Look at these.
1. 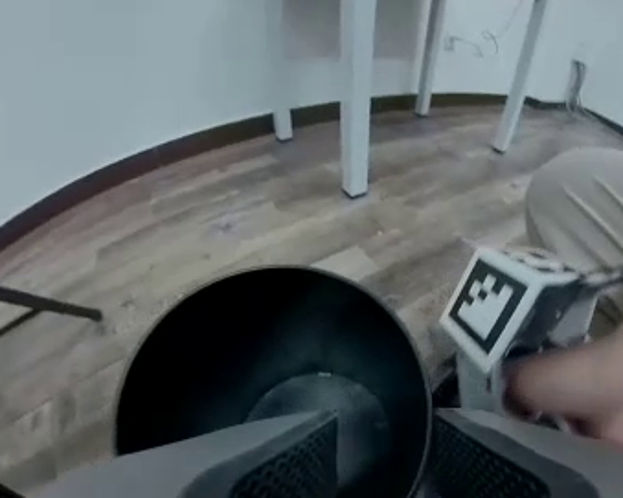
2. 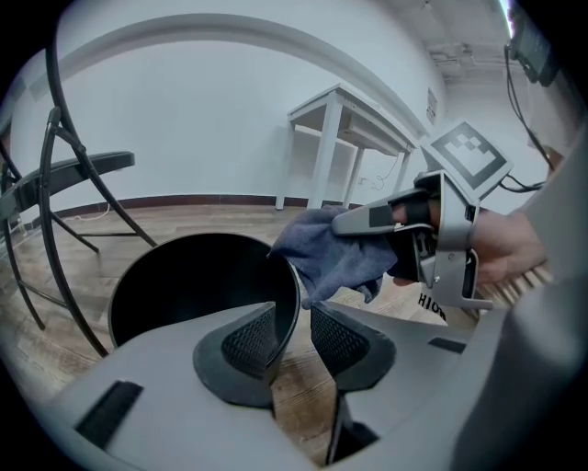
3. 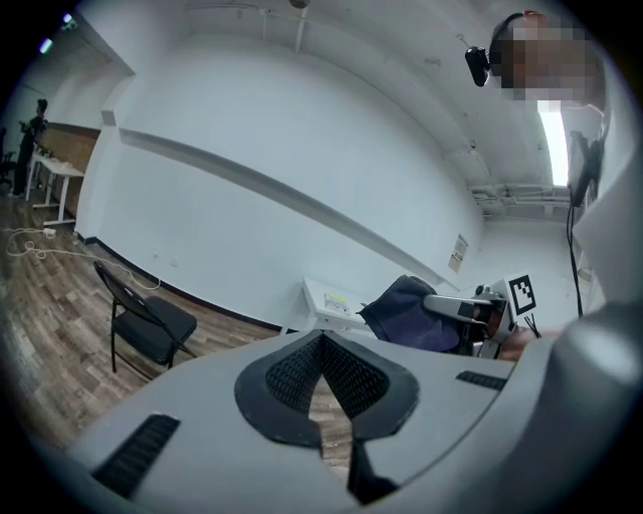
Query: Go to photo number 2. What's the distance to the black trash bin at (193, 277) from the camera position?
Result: The black trash bin at (193, 277) is at a depth of 21 cm.
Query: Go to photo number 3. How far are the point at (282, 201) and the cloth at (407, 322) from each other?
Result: The distance separating the point at (282, 201) and the cloth at (407, 322) is roughly 141 cm.
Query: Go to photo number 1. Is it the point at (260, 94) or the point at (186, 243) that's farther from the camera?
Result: Of the two, the point at (260, 94) and the point at (186, 243), the farther is the point at (260, 94).
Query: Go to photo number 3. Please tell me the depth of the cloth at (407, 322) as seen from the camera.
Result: The cloth at (407, 322) sits 21 cm from the camera.
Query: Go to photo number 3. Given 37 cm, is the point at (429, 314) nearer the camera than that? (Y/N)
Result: Y
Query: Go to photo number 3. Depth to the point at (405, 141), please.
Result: The camera is separated from the point at (405, 141) by 139 cm.
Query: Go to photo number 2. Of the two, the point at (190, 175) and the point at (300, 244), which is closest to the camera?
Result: Looking at the point at (190, 175) and the point at (300, 244), the camera sits closer to the point at (300, 244).
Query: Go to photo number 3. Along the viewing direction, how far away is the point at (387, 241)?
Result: The range from the camera to the point at (387, 241) is 157 cm.
